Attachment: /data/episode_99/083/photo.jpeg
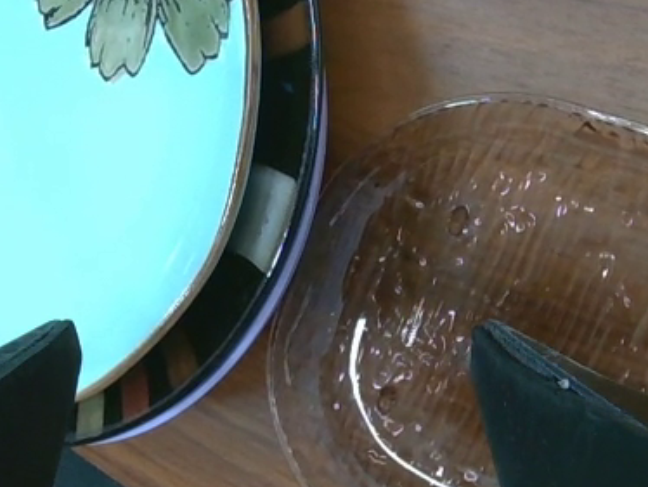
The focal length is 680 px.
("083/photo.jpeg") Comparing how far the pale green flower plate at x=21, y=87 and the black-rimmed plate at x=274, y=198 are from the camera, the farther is the pale green flower plate.
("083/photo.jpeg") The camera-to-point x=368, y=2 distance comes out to 22.3 cm.
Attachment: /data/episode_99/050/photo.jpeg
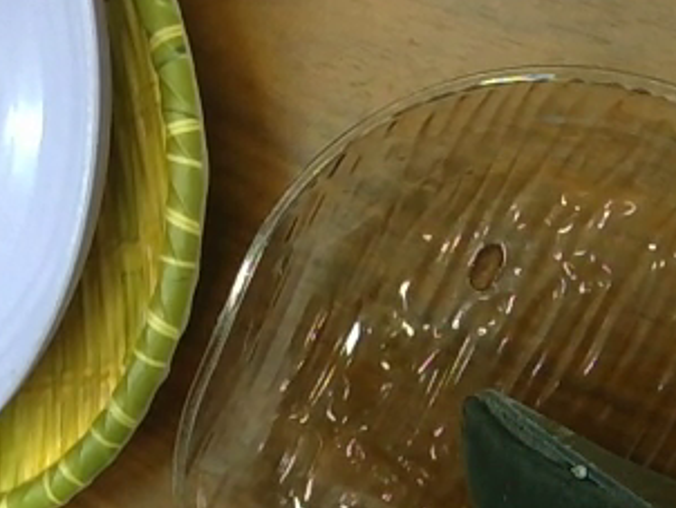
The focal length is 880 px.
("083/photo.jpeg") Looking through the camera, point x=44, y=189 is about 21.5 cm away.
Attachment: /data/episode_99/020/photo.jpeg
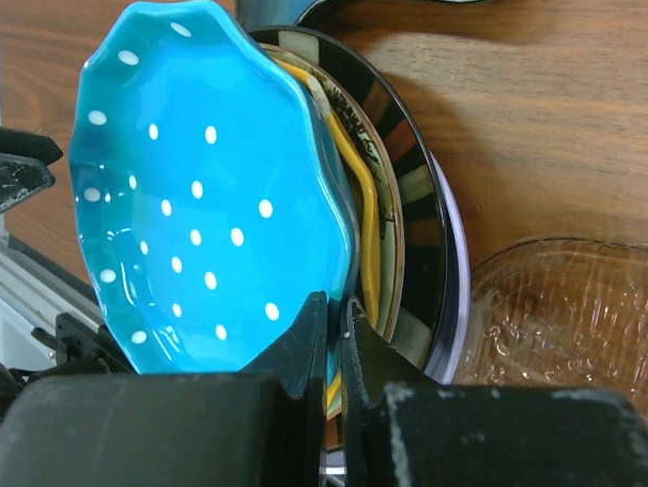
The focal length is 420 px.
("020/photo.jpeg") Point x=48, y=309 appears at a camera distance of 49.9 cm.
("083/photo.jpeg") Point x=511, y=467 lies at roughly 12.6 cm from the camera.
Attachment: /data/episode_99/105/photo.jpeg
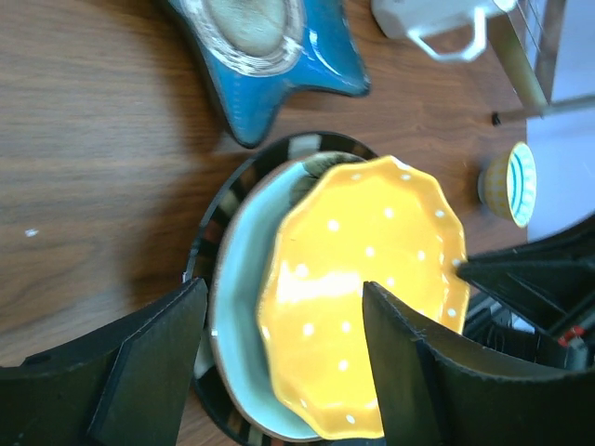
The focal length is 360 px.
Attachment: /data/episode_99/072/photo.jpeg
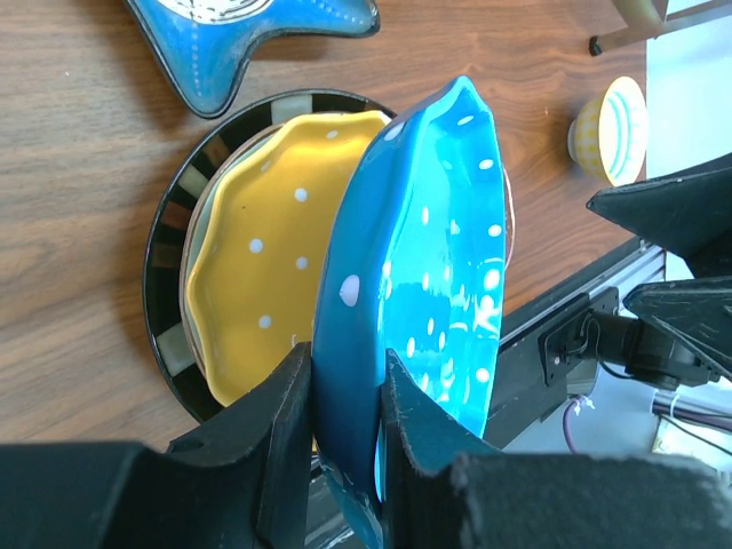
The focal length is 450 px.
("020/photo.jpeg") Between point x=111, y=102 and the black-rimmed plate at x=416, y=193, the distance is 16.6 cm.
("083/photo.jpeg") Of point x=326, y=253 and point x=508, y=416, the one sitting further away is point x=326, y=253.
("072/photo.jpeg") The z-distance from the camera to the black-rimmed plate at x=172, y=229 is 21.6 cm.
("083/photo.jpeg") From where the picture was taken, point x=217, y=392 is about 25.2 cm away.
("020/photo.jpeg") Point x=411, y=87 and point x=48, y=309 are 48.8 cm apart.
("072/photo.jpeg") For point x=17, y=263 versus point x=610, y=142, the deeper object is point x=610, y=142.
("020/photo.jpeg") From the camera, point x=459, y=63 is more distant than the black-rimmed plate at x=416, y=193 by 5.7 cm.
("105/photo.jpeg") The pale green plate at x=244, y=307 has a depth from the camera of 20.4 cm.
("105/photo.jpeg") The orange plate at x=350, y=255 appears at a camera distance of 25.4 cm.
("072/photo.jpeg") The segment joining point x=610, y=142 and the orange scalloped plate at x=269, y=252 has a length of 46.3 cm.
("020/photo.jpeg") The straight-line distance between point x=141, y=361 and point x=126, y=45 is 16.3 cm.
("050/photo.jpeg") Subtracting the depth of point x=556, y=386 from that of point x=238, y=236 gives 2.7 cm.
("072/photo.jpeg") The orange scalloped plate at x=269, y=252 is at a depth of 23.3 cm.
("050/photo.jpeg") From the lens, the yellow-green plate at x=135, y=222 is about 18.6 cm away.
